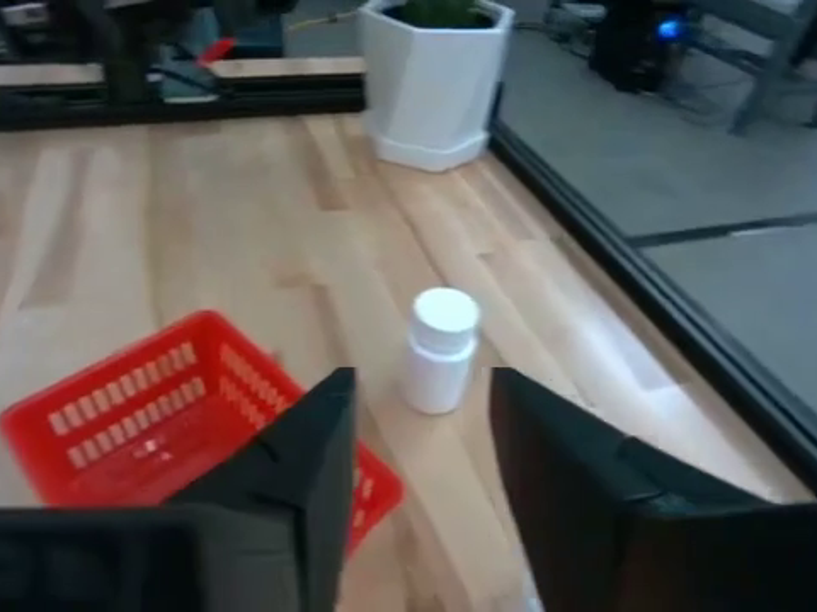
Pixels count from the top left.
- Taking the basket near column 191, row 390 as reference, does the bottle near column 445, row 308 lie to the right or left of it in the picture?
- Right.
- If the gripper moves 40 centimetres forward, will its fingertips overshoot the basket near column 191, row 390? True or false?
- True.
